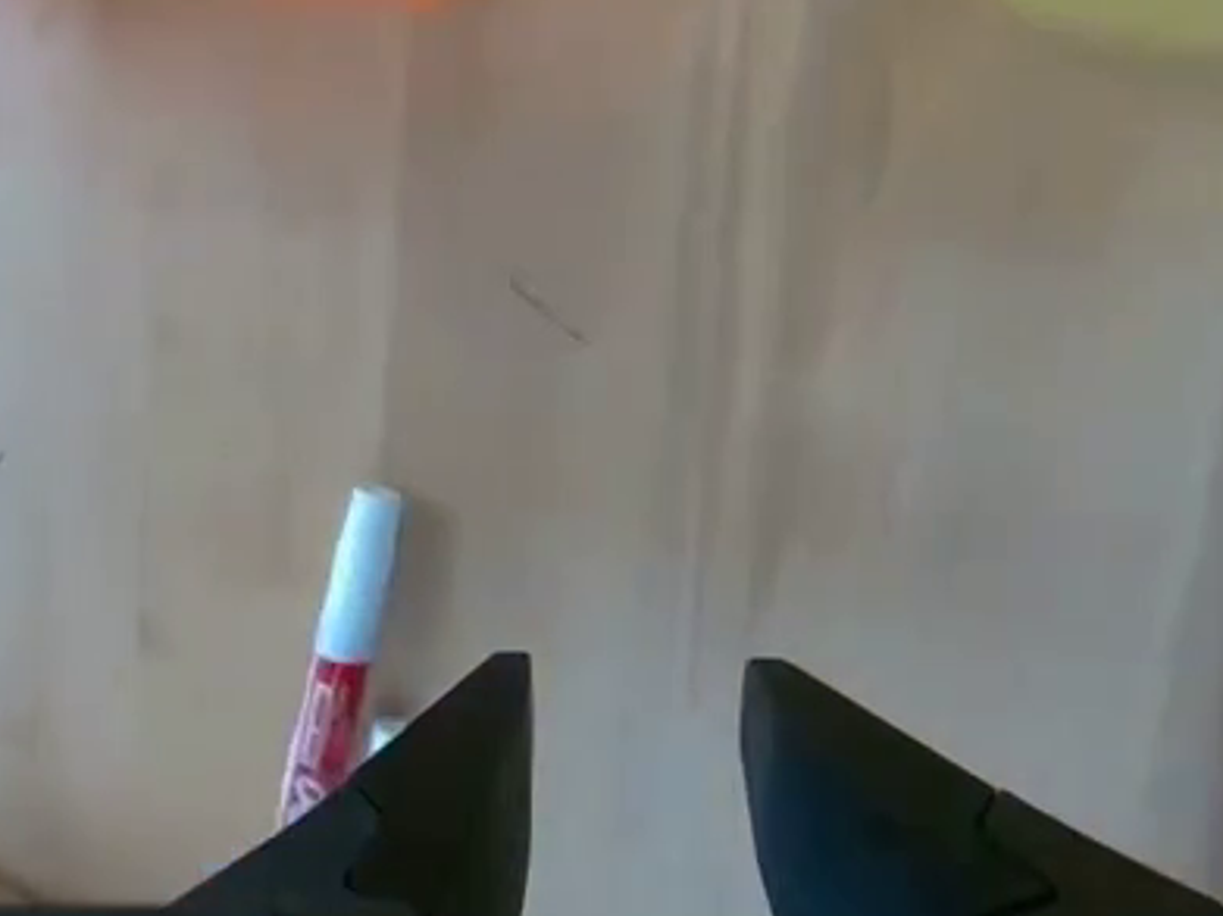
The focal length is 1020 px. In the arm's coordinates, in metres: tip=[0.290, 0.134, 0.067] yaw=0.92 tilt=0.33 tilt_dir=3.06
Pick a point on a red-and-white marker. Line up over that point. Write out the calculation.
Red-and-white marker: pixel (339, 639)
Where the gripper would land: (692, 622)
Error right in the picture ≈ -0.060 m
Error up in the picture ≈ -0.003 m
Picture right, in the arm's axes = (cos(yaw), sin(yaw)) = (cos(0.92), sin(0.92)) = (0.606, 0.796)
Picture up, in the arm's axes = (-sin(yaw), cos(yaw)) = (-0.796, 0.606)
Move = error right × picture right + error up × picture up = -0.060 × (0.606, 0.796) + (-0.003) × (-0.796, 0.606) = (-0.034, -0.050) m
Goal = tip + move = (0.290, 0.134) + (-0.034, -0.050) = (0.256, 0.084) m
Length of the move = √((-0.034)² + (-0.050)²) = 0.060 m
Lined up before moving (within 0.02 m)? 0.060 ≥ 0.02, so no
